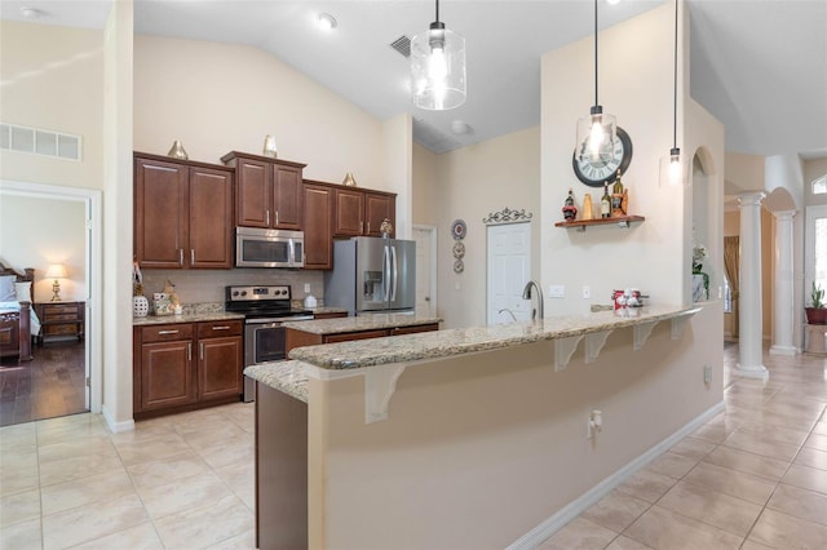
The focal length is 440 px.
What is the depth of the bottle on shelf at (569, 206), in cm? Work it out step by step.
Endpoints: (569, 189), (575, 219)
Actual size ≈ 26.5 cm
Apparent size = √((575 - 569)² + (219 - 189)²) = 31 px
Distance = focal length · actual size / apparent size = 440 · 26.5 / 31 = 376.1 cm
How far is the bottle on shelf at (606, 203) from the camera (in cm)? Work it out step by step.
Endpoints: (605, 184), (606, 218)
Actual size ≈ 27.4 cm
Apparent size = √((606 - 605)² + (218 - 184)²) = 34 px
Distance = focal length · actual size / apparent size = 440 · 27.4 / 34 = 354.6 cm
